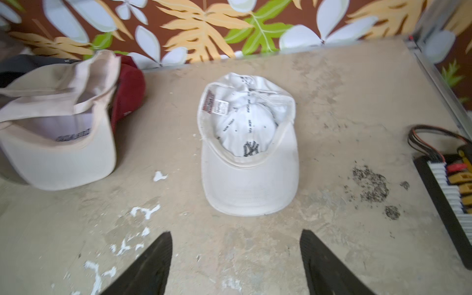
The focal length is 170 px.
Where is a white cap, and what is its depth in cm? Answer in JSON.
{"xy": [246, 109], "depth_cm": 34.5}
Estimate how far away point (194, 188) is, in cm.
31.8
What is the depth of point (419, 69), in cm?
34.5
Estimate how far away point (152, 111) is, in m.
0.44
